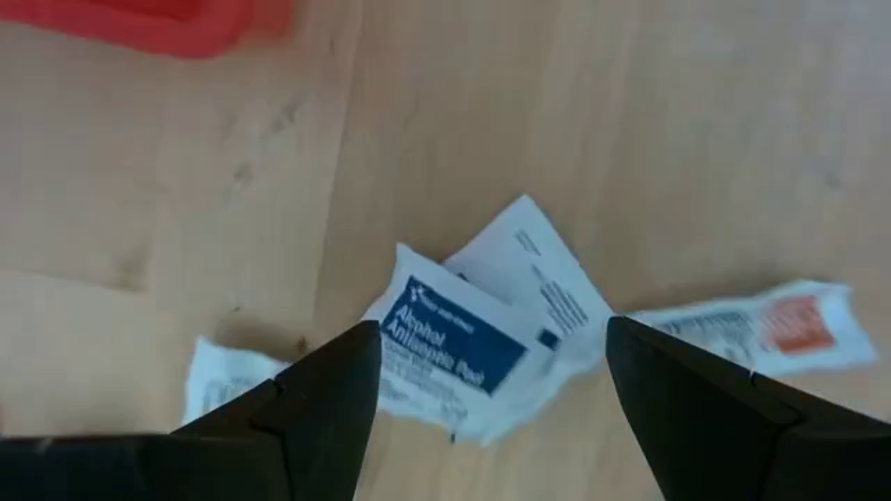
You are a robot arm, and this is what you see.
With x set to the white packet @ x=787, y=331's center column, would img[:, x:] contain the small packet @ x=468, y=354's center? No.
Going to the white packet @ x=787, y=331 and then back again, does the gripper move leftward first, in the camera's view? No.
